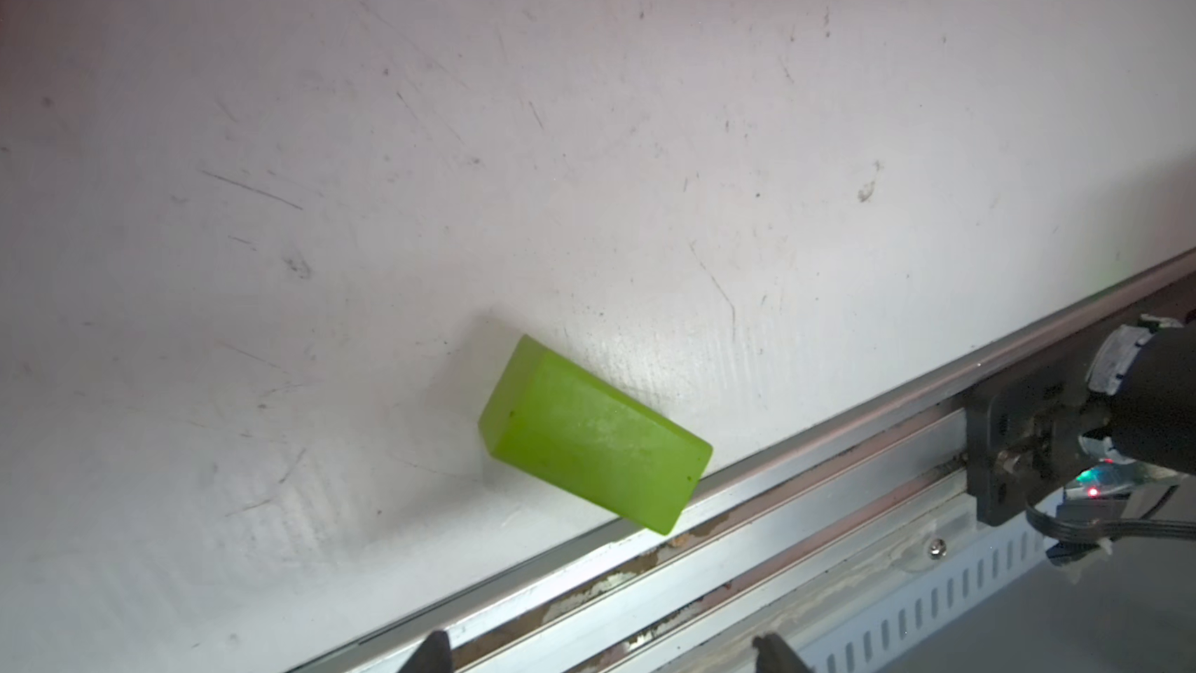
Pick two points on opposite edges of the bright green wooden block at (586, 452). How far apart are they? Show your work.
Real size ≈ 2.9 cm
Edges: (567, 490), (619, 391)
Apparent size = sqrt((619 - 567)^2 + (490 - 391)^2) = 112 px
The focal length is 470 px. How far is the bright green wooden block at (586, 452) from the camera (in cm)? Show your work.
Depth = focal length * real size / apparent size = 470 * 2.9 / 112 = 12.2 cm
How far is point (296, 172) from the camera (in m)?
0.115
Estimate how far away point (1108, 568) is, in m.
0.287
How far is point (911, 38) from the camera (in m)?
0.165
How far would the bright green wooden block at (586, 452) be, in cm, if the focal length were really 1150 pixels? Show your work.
Depth = focal length * real size / apparent size = 1150 * 2.9 / 112 = 29.8 cm
